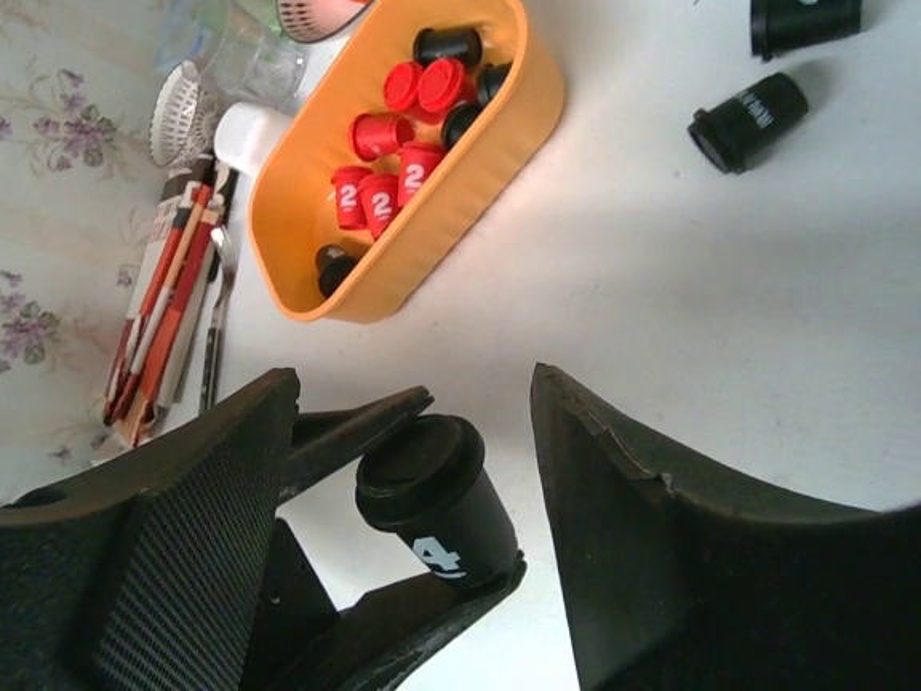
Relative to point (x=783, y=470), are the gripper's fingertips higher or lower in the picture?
higher

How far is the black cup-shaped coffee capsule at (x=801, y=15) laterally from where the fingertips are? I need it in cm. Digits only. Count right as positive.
18

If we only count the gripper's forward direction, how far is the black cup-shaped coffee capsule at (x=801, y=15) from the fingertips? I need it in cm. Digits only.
19

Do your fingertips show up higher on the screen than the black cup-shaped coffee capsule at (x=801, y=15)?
no

